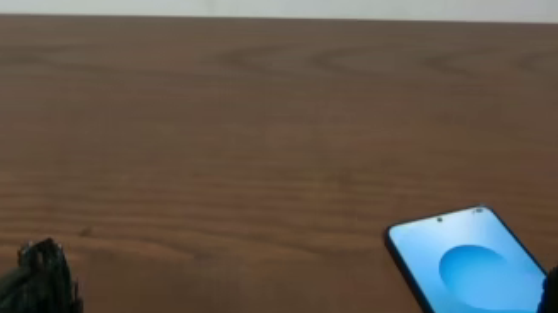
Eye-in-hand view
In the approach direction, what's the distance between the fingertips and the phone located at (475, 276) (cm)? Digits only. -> 16.0
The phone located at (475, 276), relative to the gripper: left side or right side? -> right
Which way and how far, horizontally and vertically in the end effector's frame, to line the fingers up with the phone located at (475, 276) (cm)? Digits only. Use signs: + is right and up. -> (9.4, -15.2)
